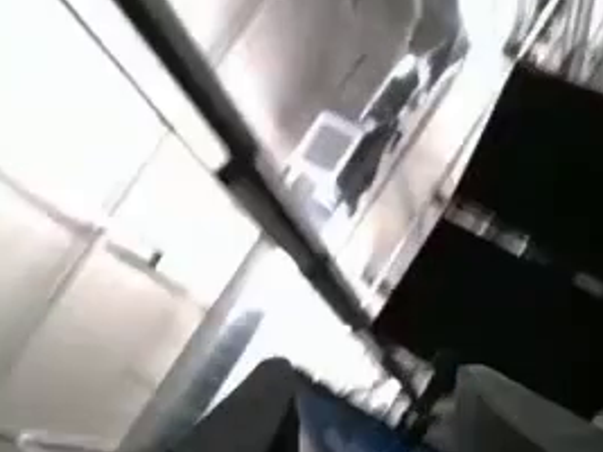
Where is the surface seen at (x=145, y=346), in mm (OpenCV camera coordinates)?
(-783, 610, 3661)

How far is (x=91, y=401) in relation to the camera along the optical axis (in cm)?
347.7

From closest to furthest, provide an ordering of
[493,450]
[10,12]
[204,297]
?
[493,450], [10,12], [204,297]

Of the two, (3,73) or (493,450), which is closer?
(493,450)

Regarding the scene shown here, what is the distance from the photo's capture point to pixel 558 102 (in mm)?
1598

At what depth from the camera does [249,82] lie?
335.2 cm

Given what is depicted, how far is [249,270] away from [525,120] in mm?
2506

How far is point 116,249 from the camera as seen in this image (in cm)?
318.1

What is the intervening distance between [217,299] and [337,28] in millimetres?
1548

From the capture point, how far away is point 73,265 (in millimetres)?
3030

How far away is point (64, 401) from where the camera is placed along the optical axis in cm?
330.7

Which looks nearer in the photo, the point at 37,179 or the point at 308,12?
the point at 37,179

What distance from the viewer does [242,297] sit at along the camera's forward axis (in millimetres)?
3906

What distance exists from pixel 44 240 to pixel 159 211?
0.615m

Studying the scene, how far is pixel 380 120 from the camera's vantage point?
3.932 m

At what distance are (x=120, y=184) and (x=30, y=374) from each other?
887 millimetres

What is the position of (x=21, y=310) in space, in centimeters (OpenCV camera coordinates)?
(-111.6, 34.0, 290.6)

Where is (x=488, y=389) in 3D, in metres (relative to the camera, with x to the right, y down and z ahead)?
(0.024, 0.021, 0.092)

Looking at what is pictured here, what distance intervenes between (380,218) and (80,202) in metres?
1.784

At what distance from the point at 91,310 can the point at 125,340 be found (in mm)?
339

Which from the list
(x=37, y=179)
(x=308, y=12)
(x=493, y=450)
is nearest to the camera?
(x=493, y=450)

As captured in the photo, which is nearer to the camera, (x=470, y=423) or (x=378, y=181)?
(x=470, y=423)

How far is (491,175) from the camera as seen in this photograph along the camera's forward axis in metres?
1.601
